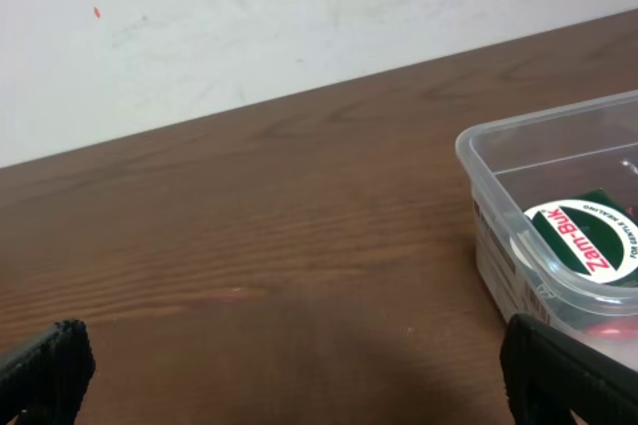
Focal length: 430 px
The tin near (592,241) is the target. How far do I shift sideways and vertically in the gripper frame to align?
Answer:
Right 15cm; down 4cm.
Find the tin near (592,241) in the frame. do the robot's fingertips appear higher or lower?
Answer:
Lower.
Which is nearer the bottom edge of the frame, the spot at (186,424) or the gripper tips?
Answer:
The spot at (186,424).
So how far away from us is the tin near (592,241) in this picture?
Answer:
~21cm.
